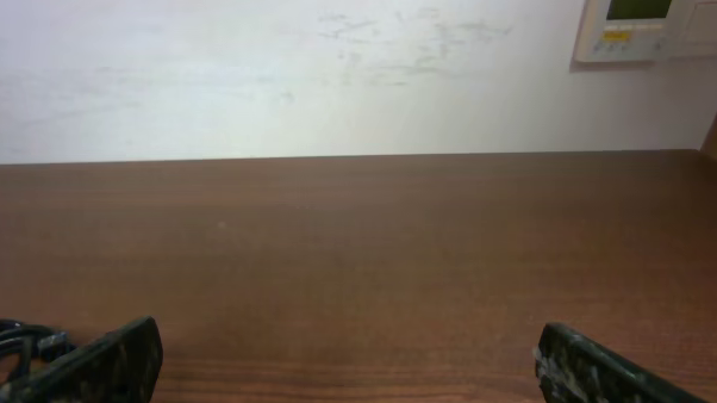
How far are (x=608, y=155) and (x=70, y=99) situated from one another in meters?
0.840

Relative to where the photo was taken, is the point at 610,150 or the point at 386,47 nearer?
the point at 386,47

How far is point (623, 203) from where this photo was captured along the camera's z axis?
0.491 metres

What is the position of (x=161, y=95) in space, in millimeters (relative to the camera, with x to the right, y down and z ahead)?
(-298, -159, 576)

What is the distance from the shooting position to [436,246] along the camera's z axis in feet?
1.367

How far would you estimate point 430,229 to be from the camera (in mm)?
445

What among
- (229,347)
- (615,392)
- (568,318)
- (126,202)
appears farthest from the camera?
(126,202)

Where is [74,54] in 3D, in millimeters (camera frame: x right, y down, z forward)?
(-408, -211, 543)

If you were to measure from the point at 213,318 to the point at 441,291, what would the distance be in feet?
0.665

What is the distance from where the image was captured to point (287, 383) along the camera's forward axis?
10.79 inches

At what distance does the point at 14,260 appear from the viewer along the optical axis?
15.82 inches

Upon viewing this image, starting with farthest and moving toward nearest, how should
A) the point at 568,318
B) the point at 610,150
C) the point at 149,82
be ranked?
the point at 610,150, the point at 149,82, the point at 568,318

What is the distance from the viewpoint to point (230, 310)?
1.104ft

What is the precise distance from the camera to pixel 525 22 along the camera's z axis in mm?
534

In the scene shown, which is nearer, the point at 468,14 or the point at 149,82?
the point at 468,14

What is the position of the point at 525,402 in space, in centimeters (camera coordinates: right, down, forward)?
(11.3, 13.6, 26.1)

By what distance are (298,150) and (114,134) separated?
0.958ft

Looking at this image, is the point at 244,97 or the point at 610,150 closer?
the point at 244,97

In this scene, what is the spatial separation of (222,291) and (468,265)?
0.788 feet

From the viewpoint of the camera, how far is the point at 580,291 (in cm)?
35.2

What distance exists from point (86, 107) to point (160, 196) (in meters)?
0.208

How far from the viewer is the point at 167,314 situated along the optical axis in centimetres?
33.3

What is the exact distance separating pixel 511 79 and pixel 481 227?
260mm
